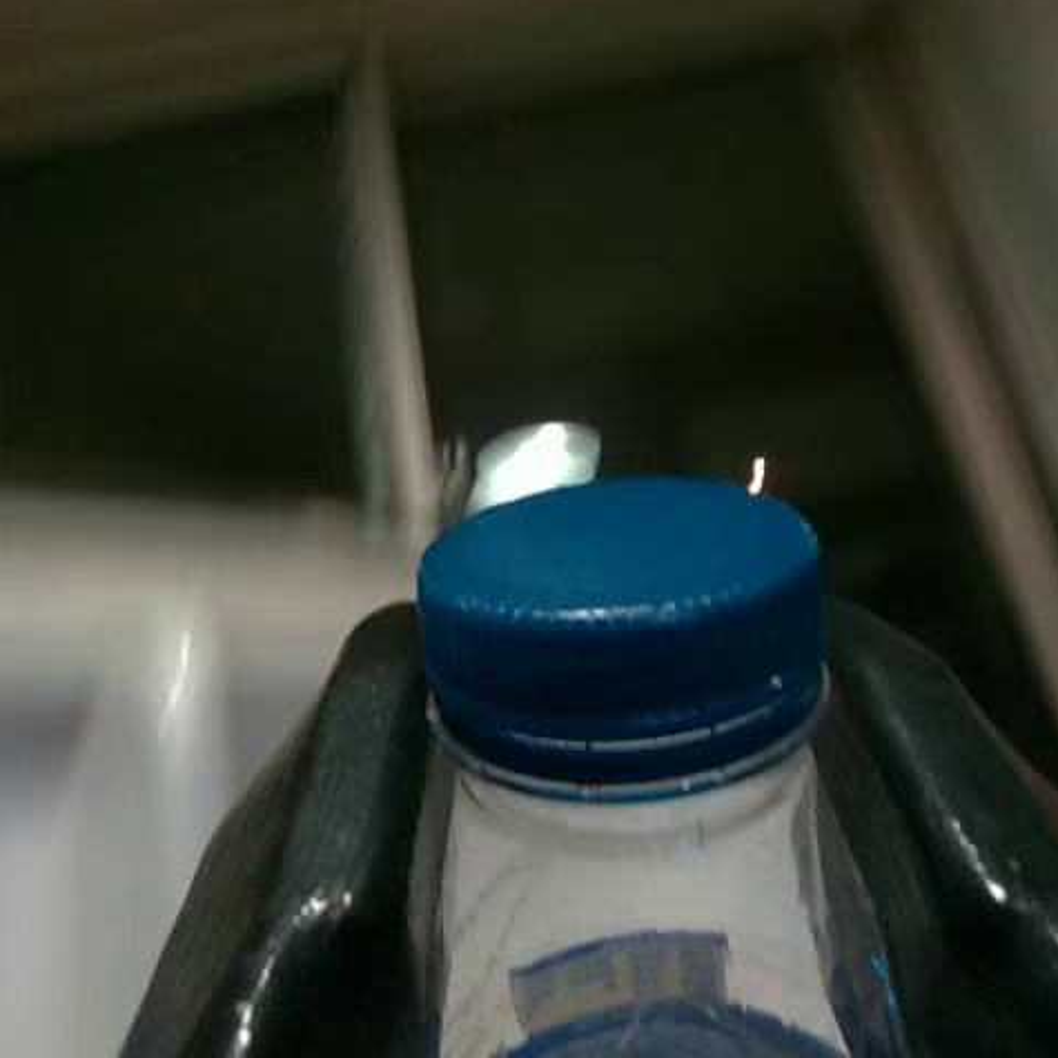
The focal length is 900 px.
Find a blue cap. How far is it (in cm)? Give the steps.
Pixel: (622, 593)
Edge pixels: (424, 639), (823, 639)
Size in pixels = 823 - 424 = 399 px
True size ≈ 2.9 cm
Distance from the camera = focal length · true size / size in pixels = 900 · 2.9 / 399 = 6.5 cm
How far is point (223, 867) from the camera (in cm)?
6.2
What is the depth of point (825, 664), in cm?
6.9
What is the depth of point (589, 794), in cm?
6.4
